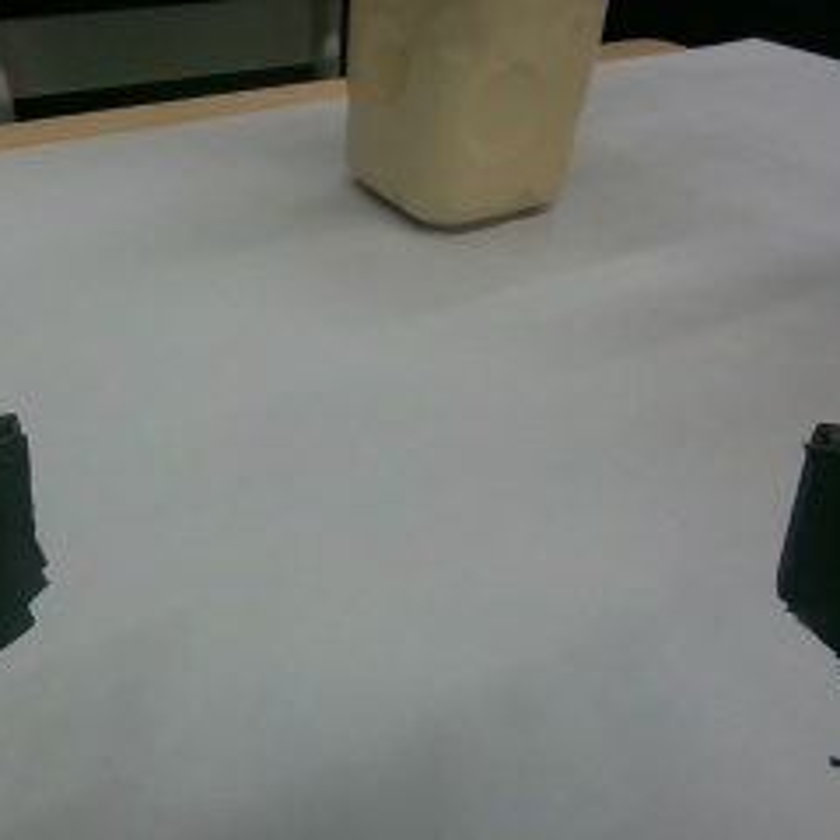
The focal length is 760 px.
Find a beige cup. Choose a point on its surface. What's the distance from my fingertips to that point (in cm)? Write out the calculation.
Where the fingertips would meet: at (405, 464), depth ~ 11.2 cm
Beige cup: at (467, 68), depth ~ 27.6 cm
Ahead = object depth - fingertip depth = 27.6 - 11.2 = 16.4 cm
Right of the fingertips ~ 3.9 cm
Down from the fingertips ~ -13.5 cm
Straight-line distance = sqrt(ahead**2 + right**2 + down**2) = sqrt(16.4**2 + 3.9**2 + (-13.5)**2) = 21.6 cm
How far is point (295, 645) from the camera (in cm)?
16.9
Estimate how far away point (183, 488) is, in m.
0.205
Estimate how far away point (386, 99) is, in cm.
30.8
